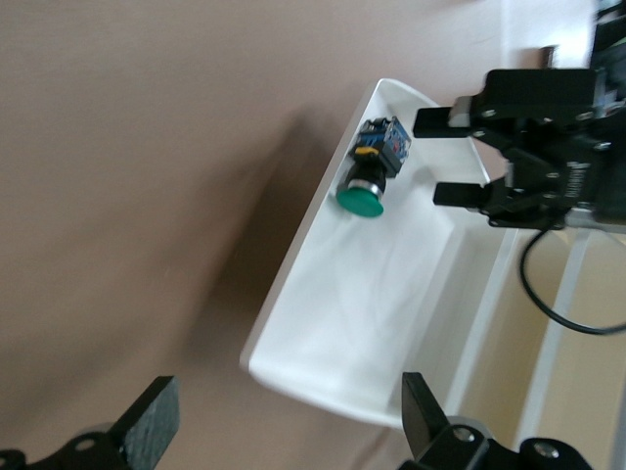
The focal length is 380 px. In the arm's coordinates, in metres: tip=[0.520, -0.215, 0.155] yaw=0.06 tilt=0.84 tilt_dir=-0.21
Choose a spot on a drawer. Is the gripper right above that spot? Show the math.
Drawer: pixel (391, 323)
Where the gripper would land: (136, 285)
Gap right in the picture ≈ 0.215 m
Gap up in the picture ≈ -0.090 m
Picture right, in the arm's axes = (cos(yaw), sin(yaw)) = (cos(0.06), sin(0.06)) = (0.998, 0.060)
Picture up, in the arm's axes = (-sin(yaw), cos(yaw)) = (-0.060, 0.998)
Move = gap right × picture right + gap up × picture up = 0.215 × (0.998, 0.060) + (-0.090) × (-0.060, 0.998) = (0.220, -0.077) m
New position = tip + move = (0.520, -0.215) + (0.220, -0.077) = (0.740, -0.292) m
Distance to move = √(0.220² + (-0.077)²) = 0.233 m
Lined up (within 0.02 m)? 0.233 ≥ 0.02, so no
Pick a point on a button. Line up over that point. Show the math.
Button: pixel (365, 195)
Where the gripper would land: (136, 285)
Gap right in the picture ≈ 0.142 m
Gap up in the picture ≈ 0.056 m
Picture right, in the arm's axes = (cos(yaw), sin(yaw)) = (cos(0.06), sin(0.06)) = (0.998, 0.060)
Picture up, in the arm's axes = (-sin(yaw), cos(yaw)) = (-0.060, 0.998)
Move = gap right × picture right + gap up × picture up = 0.142 × (0.998, 0.060) + 0.056 × (-0.060, 0.998) = (0.138, 0.064) m
New position = tip + move = (0.520, -0.215) + (0.138, 0.064) = (0.658, -0.151) m
Distance to move = √(0.138² + 0.064²) = 0.152 m
Lined up already (within 0.02 m)? 0.152 ≥ 0.02, so no
